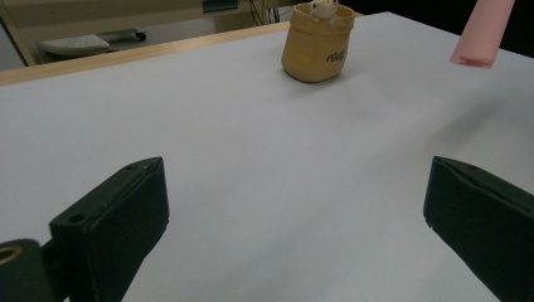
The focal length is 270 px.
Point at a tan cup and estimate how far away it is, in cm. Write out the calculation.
Position in the image: (314, 55)
Edges: (287, 35), (347, 49)
Apparent size = sqrt((347 - 287)^2 + (49 - 35)^2) = 62 px
True size ≈ 7.6 cm
Distance = focal length * true size / apparent size = 270 * 7.6 / 62 = 33.1 cm
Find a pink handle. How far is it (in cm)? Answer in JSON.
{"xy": [479, 43], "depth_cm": 22.2}
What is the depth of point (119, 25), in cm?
125.6
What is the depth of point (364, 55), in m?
0.426
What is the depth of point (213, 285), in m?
0.157
